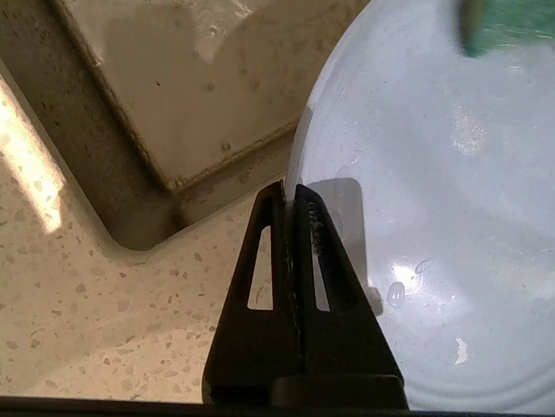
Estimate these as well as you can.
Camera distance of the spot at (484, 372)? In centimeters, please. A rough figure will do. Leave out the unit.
17
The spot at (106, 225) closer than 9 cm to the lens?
No
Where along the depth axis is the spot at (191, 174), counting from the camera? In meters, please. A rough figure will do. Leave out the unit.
0.35
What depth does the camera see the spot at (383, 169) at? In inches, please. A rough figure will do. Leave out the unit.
6
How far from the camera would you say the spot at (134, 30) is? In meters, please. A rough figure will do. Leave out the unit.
0.32
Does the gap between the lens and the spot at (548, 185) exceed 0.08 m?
Yes
